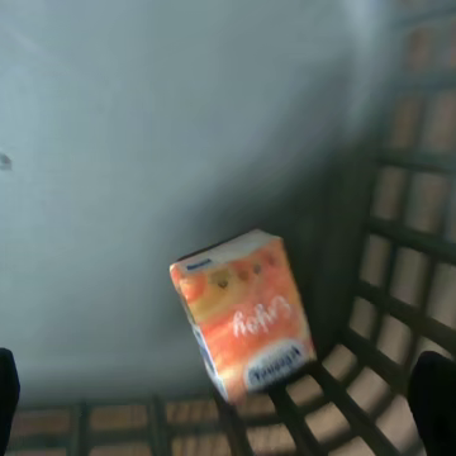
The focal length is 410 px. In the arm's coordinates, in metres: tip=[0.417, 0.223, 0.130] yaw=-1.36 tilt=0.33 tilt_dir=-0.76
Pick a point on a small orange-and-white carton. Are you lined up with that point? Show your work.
Small orange-and-white carton: pixel (243, 314)
Going straight down, the gripper lands at: (146, 241)
Gap right in the picture ≈ 0.039 m
Gap up in the picture ≈ -0.029 m
Picture right, in the arm's axes = (cos(yaw), sin(yaw)) = (cos(-1.36), sin(-1.36)) = (0.209, -0.978)
Picture up, in the arm's axes = (-sin(yaw), cos(yaw)) = (0.978, 0.209)
Move = gap right * picture right + gap up * picture up = 0.039 * (0.209, -0.978) + (-0.029) * (0.978, 0.209) = (-0.020, -0.044) m
Goal = tip + move = (0.417, 0.223) + (-0.020, -0.044) = (0.397, 0.179) m
Distance to move = sqrt((-0.020)^2 + (-0.044)^2) = 0.048 m
Lined up (within 0.02 m)? 0.048 >= 0.02, so no
